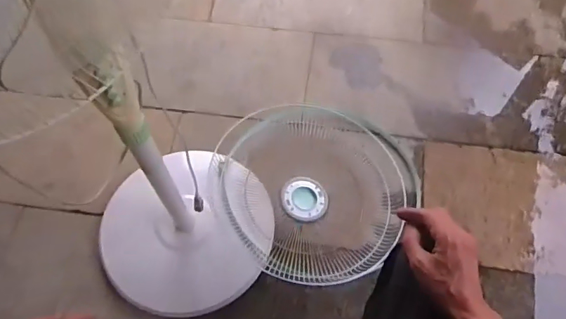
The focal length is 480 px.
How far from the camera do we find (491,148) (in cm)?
118.8

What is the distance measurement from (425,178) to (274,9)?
65.1cm

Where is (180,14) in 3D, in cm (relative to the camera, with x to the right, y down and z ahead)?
(-29.8, -42.0, 138.8)

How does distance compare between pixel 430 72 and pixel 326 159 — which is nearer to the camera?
pixel 326 159

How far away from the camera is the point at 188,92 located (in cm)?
126.1

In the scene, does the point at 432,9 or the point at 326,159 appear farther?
the point at 432,9

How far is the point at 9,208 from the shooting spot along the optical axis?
3.536 ft

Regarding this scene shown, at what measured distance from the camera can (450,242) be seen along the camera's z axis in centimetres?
52.1

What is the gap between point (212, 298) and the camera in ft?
3.20

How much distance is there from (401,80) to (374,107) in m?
0.14

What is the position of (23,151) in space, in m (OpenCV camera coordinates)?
(-0.566, -0.018, 1.046)

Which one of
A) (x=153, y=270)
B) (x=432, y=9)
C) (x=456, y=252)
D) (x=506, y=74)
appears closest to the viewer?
(x=456, y=252)

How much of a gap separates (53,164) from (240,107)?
0.47m

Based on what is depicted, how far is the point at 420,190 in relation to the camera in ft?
3.67

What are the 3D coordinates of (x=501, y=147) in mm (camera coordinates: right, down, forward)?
(538, -29, 1184)

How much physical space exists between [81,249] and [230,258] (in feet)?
1.11

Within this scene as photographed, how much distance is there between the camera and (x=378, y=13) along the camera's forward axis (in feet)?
4.55

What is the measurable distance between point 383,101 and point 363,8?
32.5cm

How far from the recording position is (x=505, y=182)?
1136mm

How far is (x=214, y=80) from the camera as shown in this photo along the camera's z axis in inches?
51.15

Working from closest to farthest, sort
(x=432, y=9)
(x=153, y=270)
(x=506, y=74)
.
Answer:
(x=153, y=270), (x=506, y=74), (x=432, y=9)

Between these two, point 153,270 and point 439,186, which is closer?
point 153,270

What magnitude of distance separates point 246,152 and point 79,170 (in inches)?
16.42
